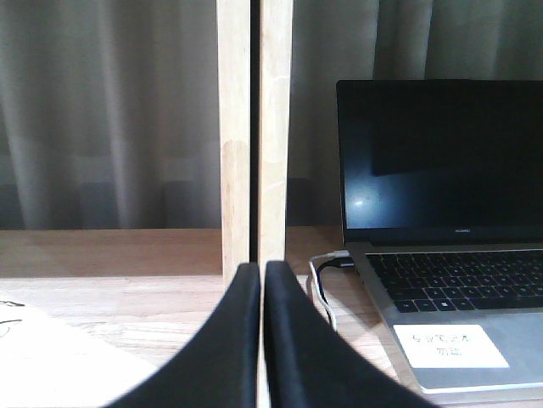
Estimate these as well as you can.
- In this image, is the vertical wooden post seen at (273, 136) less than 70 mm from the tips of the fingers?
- Nope
